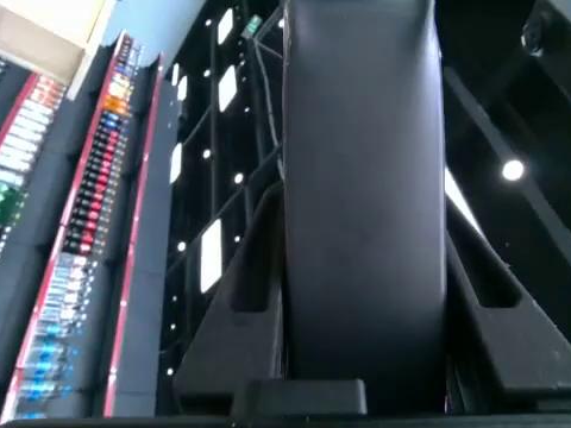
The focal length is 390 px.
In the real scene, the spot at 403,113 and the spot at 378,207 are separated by two centimetres, point to point.
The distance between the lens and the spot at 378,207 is eight centimetres.
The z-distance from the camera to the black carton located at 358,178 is eight centimetres.
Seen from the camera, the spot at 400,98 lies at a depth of eight centimetres.
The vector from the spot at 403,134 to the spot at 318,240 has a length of three centimetres.
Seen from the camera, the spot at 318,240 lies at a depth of eight centimetres.
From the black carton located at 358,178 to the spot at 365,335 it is three centimetres.
